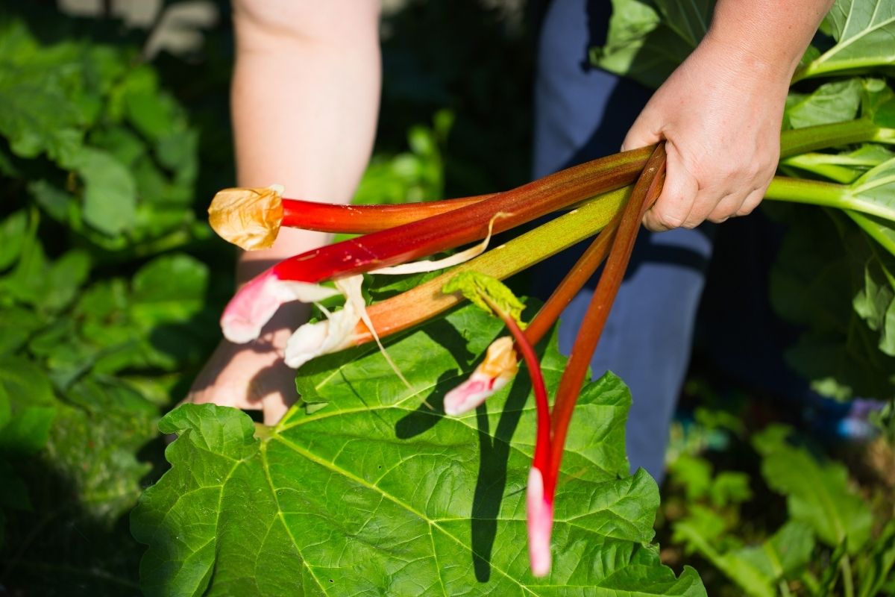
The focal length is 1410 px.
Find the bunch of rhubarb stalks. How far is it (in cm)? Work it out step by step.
Pixel: (468, 277)
Endpoints: (231, 300), (875, 130)
Apparent size = sqrt((875 - 231)**2 + (300 - 130)**2) = 666 px
True size ~ 33.4 cm
Distance from the camera = focal length * true size / apparent size = 1410 * 33.4 / 666 = 70.7 cm
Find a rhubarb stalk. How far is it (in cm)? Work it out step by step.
Pixel: (604, 302)
Endpoints: (550, 472), (661, 144)
Apparent size = sqrt((661 - 550)**2 + (472 - 144)**2) = 346 px
True size ~ 17.3 cm
Distance from the camera = focal length * true size / apparent size = 1410 * 17.3 / 346 = 70.5 cm
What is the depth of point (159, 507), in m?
0.721
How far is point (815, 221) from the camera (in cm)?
99.9
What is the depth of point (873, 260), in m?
0.874
